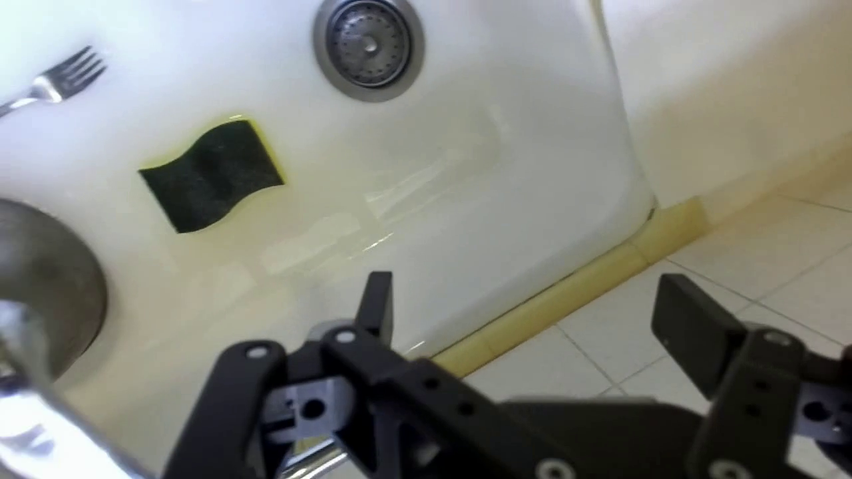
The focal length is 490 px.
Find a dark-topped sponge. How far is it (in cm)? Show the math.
Position in the image: (212, 175)
Edge pixels: (161, 206), (263, 147)
Size in pixels = √((263 - 161)² + (206 - 147)²) = 118 px
True size ≈ 11.3 cm
Depth = focal length · true size / size in pixels = 490 · 11.3 / 118 = 46.9 cm
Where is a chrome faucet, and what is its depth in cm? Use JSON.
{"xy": [43, 432], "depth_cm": 15.0}
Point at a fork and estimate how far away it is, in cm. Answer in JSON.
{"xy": [63, 76], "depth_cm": 43.4}
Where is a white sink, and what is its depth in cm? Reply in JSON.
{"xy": [566, 134], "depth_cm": 46.0}
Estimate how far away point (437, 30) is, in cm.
49.7
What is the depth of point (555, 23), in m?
0.392
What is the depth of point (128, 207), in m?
0.481
